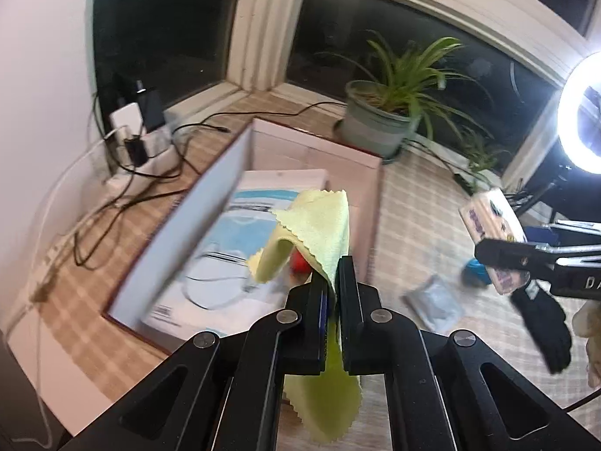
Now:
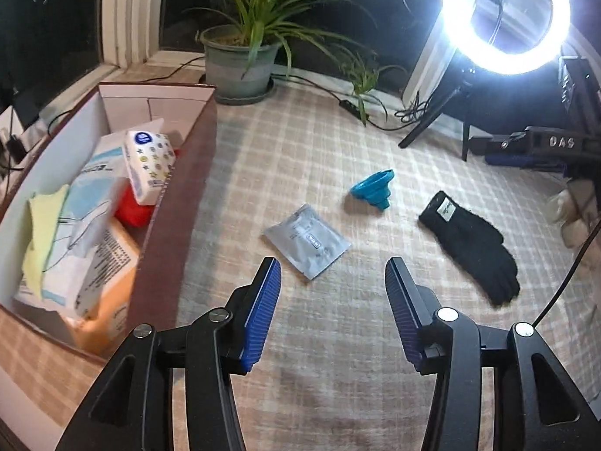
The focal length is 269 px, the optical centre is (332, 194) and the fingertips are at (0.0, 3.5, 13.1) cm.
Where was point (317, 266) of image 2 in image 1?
[442, 327]
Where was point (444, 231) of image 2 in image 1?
[526, 307]
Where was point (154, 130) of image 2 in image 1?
[319, 183]
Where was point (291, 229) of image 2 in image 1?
[426, 294]
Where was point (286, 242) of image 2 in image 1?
[422, 305]
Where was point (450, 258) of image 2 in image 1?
[528, 330]
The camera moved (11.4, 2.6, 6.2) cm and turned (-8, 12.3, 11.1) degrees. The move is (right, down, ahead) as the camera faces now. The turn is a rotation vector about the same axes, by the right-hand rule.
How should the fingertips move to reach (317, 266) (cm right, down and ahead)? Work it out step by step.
Same point in image 1: (442, 327)
Lens distortion: too large to triangulate
Estimated depth: about 27.5 cm
Right of the camera: about -1.6 cm
Down from the camera: about 7.6 cm
Offset = (right, down, depth) - fingertips = (-1.6, 7.6, 27.5) - (0.0, 3.5, 13.1) = (-1.6, 4.1, 14.4) cm
If I closed now, would that point be between the fingertips? no
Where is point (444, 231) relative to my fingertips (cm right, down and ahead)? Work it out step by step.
Same point in image 1: (526, 307)
Lens distortion: too large to triangulate
Estimated depth: about 34.8 cm
Right of the camera: about 15.5 cm
Down from the camera: about 5.2 cm
Offset = (right, down, depth) - fingertips = (15.5, 5.2, 34.8) - (0.0, 3.5, 13.1) = (15.5, 1.7, 21.7) cm
If I closed now, would that point be between the fingertips? no
